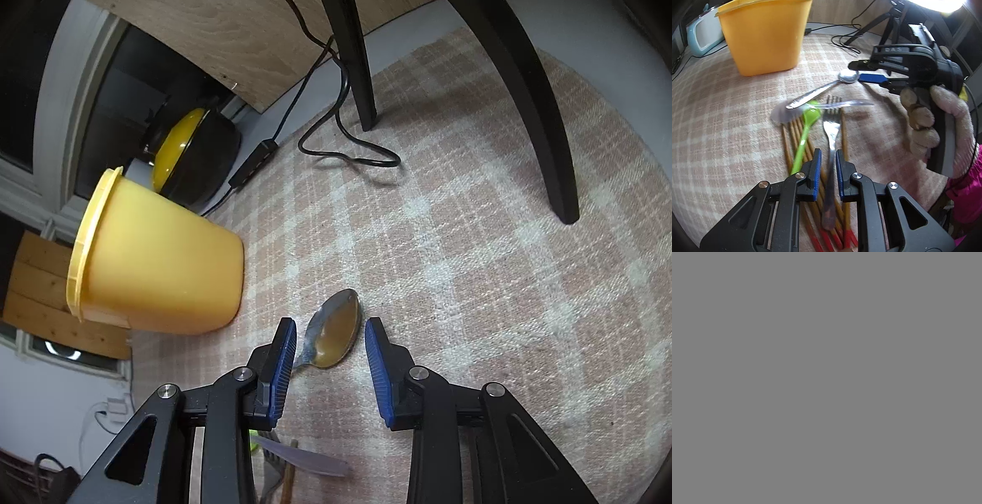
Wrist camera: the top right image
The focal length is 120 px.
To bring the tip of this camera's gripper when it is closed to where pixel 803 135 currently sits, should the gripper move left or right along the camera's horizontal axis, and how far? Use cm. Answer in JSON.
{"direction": "left", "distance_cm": 3.0}

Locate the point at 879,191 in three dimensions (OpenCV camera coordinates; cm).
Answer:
(3.3, 4.4, 6.3)

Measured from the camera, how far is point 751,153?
0.125m

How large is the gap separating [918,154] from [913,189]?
0.299 feet

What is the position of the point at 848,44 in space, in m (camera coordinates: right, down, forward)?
(0.060, -0.221, 0.285)

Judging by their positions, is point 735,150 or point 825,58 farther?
point 825,58

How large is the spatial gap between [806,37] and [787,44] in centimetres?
16.3

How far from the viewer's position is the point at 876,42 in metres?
0.357

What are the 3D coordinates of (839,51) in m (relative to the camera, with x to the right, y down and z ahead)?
(0.029, -0.176, 0.256)

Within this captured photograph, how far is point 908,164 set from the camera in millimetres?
167

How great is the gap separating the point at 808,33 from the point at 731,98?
26.8 centimetres

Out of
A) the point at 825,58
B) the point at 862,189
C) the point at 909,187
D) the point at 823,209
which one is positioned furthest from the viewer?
the point at 825,58

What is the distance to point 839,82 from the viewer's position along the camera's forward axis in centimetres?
20.6

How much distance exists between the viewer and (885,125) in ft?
0.622

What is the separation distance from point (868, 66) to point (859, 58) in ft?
0.426

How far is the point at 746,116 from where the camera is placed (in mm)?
141

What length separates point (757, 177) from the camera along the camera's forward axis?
115mm

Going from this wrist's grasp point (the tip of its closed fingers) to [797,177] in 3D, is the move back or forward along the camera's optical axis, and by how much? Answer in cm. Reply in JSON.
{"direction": "back", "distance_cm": 5.7}

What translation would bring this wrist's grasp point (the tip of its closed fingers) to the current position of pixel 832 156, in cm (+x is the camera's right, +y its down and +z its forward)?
(0.6, 0.8, 1.5)

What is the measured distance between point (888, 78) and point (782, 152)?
0.688 ft

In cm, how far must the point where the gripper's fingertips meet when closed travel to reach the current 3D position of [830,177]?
3.1

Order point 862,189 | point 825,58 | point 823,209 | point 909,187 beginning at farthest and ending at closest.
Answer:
point 825,58 → point 909,187 → point 823,209 → point 862,189

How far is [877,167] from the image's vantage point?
15.5 cm

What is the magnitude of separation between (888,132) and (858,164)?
3.22 inches

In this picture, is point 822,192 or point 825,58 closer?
point 822,192

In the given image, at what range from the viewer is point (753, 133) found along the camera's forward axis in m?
0.135

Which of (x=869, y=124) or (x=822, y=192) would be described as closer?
(x=822, y=192)
